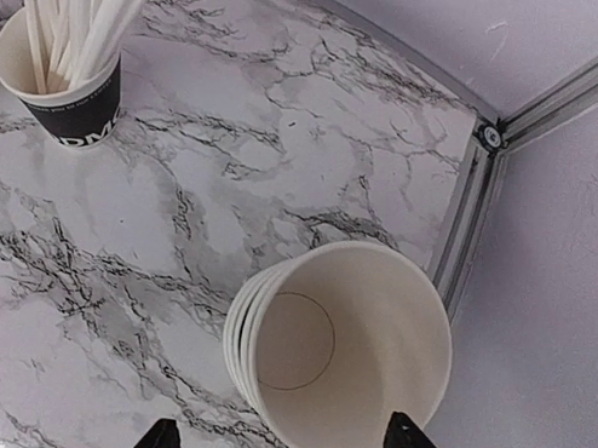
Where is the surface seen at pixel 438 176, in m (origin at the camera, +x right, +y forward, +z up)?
(0.141, 0.405, 0.048)

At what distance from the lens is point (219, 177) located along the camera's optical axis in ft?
1.110

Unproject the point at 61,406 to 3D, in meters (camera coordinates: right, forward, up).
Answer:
(-0.178, 0.258, -0.138)

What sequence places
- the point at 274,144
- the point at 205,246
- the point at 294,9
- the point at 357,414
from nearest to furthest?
the point at 357,414
the point at 205,246
the point at 274,144
the point at 294,9

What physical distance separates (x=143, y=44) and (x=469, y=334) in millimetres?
419

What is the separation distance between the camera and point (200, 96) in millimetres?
351

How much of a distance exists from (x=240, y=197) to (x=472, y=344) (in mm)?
256

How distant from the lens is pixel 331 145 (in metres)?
0.376

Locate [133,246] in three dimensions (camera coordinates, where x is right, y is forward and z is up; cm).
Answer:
(-12.7, 30.5, -1.7)

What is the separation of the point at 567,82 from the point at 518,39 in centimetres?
7.3

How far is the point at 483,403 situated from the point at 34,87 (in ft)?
1.419

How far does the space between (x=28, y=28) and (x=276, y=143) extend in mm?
224

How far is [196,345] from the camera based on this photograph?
0.988 feet

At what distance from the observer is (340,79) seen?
1.310ft

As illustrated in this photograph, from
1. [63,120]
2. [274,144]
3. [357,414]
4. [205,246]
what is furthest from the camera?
[274,144]

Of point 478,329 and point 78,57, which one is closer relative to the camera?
point 78,57

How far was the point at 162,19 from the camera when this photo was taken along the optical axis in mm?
360

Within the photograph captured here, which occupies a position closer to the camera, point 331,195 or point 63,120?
point 63,120

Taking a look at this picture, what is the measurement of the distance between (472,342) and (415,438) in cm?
33.0

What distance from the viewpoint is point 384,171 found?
38.7 centimetres

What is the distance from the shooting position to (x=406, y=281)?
177 mm

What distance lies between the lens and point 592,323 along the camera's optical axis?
250 mm

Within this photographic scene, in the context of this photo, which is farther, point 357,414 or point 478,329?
point 478,329
